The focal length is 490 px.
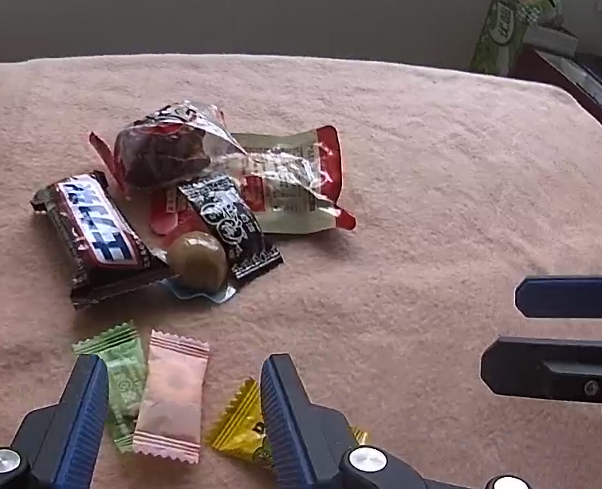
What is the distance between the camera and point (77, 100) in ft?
0.919

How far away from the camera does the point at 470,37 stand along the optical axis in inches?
37.12

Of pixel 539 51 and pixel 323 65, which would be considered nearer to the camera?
pixel 323 65

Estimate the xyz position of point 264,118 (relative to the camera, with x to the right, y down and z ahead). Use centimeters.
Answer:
(-2.2, -8.1, 30.8)

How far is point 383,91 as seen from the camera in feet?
1.242

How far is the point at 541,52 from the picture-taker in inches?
34.19

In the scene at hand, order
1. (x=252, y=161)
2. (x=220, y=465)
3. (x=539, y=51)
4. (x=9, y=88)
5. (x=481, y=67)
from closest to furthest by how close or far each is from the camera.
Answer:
(x=220, y=465), (x=252, y=161), (x=9, y=88), (x=539, y=51), (x=481, y=67)

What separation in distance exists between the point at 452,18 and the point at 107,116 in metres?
0.851

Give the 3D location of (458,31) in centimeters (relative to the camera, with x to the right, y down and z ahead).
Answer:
(34.7, -43.1, 92.3)

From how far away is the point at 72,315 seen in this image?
172 mm

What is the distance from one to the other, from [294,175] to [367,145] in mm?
86

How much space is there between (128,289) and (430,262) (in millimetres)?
150

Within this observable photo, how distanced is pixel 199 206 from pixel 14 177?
0.102 metres

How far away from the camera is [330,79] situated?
37.1 cm

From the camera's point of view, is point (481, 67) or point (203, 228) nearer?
point (203, 228)

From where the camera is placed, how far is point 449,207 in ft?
0.942

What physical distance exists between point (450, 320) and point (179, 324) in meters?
0.122

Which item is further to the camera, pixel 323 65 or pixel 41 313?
pixel 323 65

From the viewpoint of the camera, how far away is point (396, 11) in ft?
2.775

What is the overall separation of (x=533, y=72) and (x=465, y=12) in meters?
0.183

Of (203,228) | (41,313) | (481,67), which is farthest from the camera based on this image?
(481,67)

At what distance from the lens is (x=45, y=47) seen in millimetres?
660

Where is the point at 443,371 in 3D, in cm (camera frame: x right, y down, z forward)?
(6.2, 5.2, 19.7)
